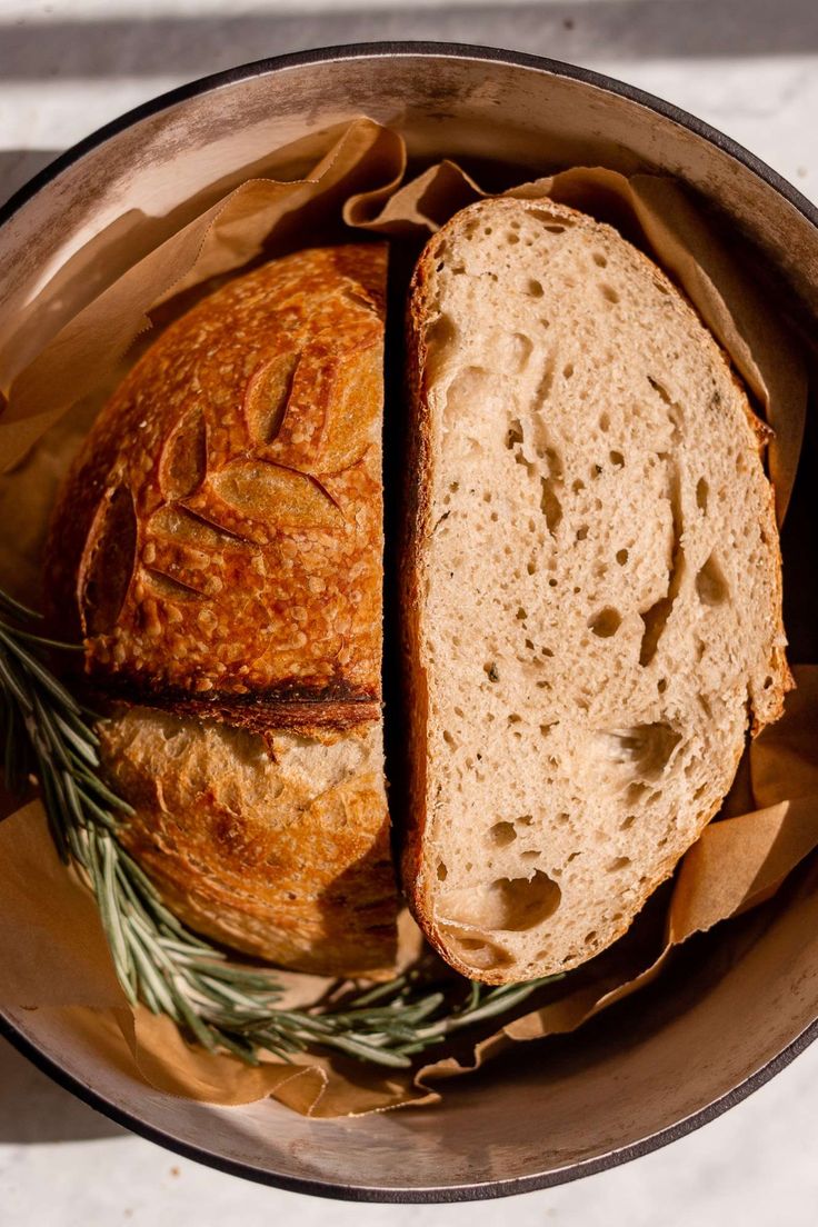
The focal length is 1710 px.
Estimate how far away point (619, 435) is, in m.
0.435
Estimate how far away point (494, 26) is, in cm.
51.5
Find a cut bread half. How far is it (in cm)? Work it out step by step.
Pixel: (574, 586)
Opposite edges: (556, 971), (574, 211)
Size in the image = sqrt((574 - 556)^2 + (971 - 211)^2) = 760 px
Actual size: about 19.5 cm
Distance = focal length * actual size / size in the image = 1710 * 19.5 / 760 = 43.9 cm
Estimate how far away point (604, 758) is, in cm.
44.9
